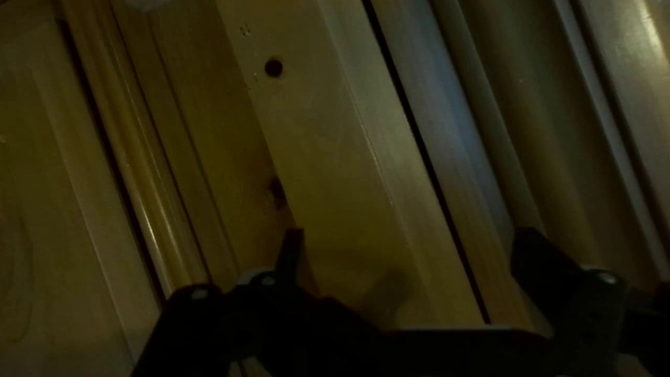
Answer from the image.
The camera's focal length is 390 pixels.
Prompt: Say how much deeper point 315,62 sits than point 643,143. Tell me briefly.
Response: by 2.7 in

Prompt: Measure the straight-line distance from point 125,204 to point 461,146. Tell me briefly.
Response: Roughly 8.3 in.

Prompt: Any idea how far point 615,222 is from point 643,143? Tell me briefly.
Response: Around 1.4 in.

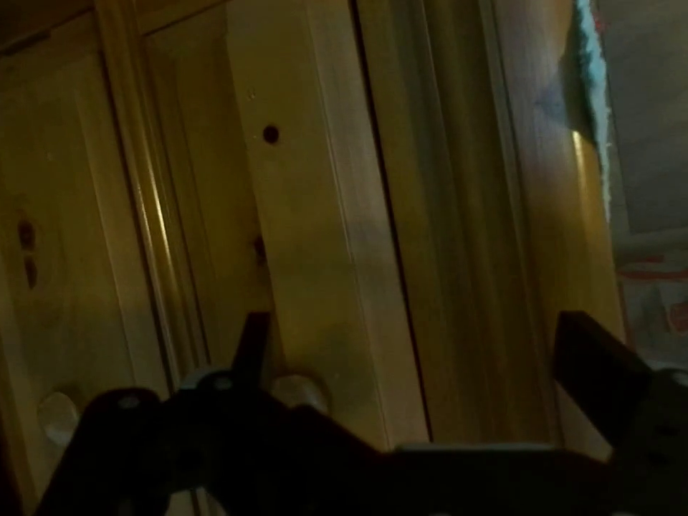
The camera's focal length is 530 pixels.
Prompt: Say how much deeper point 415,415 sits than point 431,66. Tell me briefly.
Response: by 1.7 in

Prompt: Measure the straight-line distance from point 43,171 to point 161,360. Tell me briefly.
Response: Roughly 6.8 in.

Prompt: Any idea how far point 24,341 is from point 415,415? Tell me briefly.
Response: Around 12.8 in.

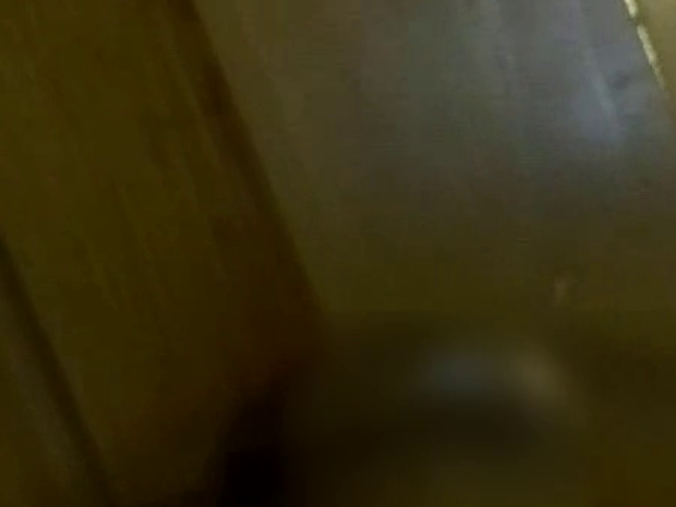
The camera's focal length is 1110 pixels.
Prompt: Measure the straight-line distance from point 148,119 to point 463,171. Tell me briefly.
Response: Roughly 1.7 in.

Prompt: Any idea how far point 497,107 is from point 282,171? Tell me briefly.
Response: Around 1.2 in.

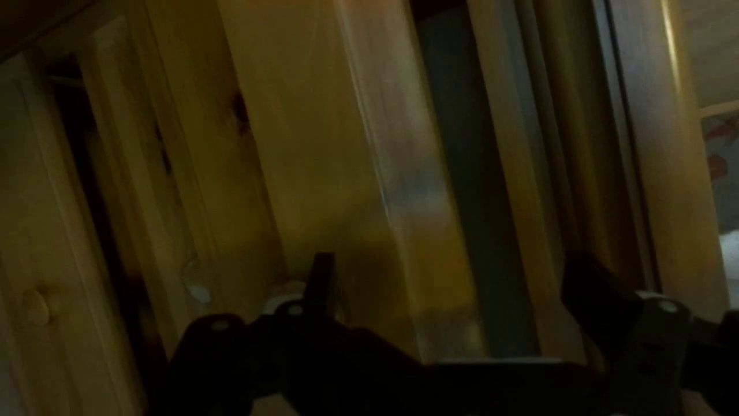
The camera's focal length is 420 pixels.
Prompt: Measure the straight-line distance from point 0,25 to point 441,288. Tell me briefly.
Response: Roughly 24.3 in.

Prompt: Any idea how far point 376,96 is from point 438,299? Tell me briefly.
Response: Around 3.5 in.

